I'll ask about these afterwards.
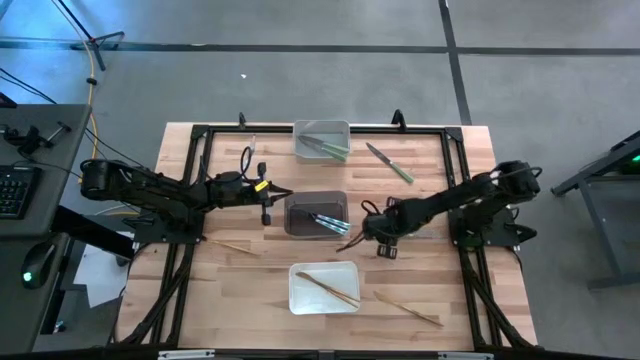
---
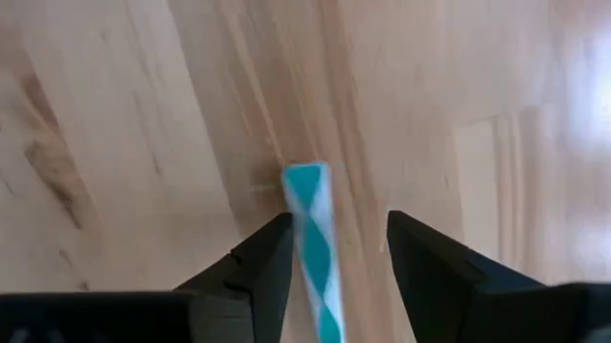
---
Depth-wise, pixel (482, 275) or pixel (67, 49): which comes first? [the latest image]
pixel (482, 275)
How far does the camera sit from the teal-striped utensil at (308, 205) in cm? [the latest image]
10.5
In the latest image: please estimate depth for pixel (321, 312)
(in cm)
11.3
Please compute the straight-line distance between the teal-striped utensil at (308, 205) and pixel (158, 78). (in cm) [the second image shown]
6.5
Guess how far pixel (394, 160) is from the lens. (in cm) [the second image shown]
12.0
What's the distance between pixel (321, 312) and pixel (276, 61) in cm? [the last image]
9.0
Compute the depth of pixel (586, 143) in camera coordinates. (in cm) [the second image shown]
12.9
